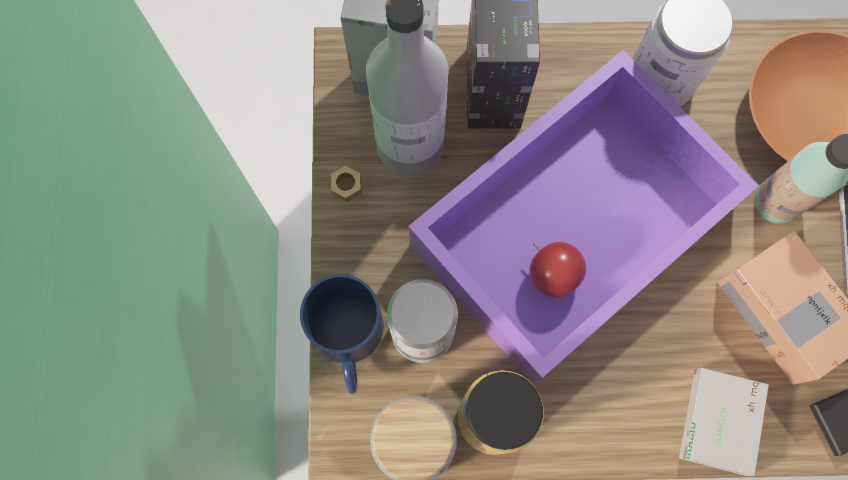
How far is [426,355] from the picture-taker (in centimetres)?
84.5

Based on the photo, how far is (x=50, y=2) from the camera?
2.435ft

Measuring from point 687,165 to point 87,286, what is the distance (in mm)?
633

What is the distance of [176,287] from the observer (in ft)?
3.637

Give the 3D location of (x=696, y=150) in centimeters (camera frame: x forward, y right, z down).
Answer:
(90.8, 28.7, -9.4)

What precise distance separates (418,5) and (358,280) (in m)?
0.285

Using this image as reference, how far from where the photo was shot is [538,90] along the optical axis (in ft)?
3.246

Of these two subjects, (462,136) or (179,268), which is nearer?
(462,136)

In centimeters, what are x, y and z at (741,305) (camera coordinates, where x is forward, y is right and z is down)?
(91.0, 33.5, 6.9)

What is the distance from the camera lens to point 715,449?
34.04 inches

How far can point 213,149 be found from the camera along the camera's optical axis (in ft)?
4.344

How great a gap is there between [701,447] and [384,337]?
1.119 feet

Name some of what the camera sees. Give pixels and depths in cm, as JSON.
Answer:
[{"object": "bottle", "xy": [804, 180], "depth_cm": 84.1}]

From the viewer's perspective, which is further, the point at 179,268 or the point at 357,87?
the point at 179,268

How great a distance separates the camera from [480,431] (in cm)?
76.5

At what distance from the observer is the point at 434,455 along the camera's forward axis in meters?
0.756

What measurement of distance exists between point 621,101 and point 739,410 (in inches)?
14.03

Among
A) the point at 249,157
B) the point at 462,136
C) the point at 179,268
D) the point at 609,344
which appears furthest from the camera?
the point at 249,157
